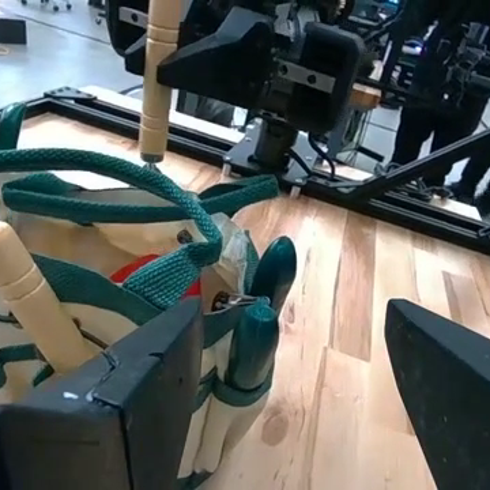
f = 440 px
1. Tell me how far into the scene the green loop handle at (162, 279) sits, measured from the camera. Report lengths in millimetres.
143
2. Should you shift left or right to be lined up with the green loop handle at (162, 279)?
left
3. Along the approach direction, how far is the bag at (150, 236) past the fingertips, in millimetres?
53
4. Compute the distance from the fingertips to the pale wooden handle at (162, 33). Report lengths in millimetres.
198
